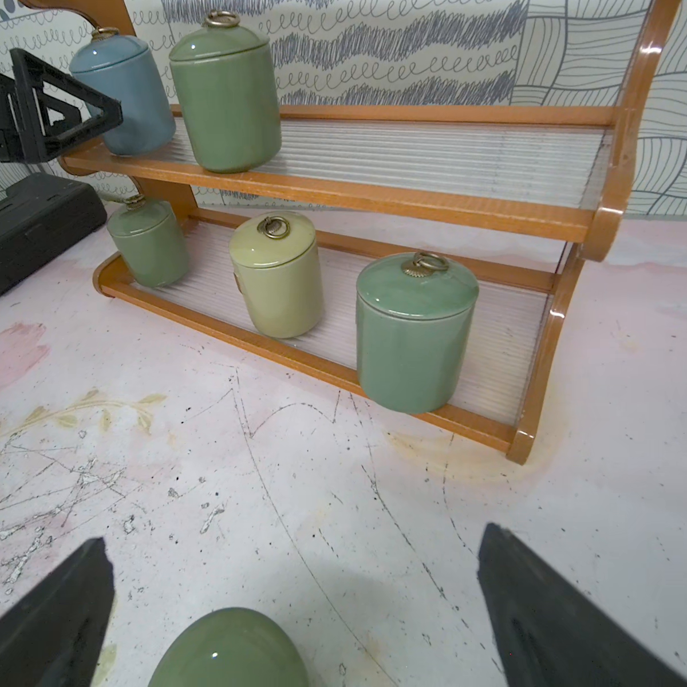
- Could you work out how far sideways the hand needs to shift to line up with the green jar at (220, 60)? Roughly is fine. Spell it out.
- Left by fifty-one millimetres.
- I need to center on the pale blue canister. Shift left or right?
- Left.
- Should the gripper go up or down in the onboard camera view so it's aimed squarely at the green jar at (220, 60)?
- Up.
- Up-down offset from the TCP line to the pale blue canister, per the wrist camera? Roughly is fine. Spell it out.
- Up by one hundred thirty-five millimetres.
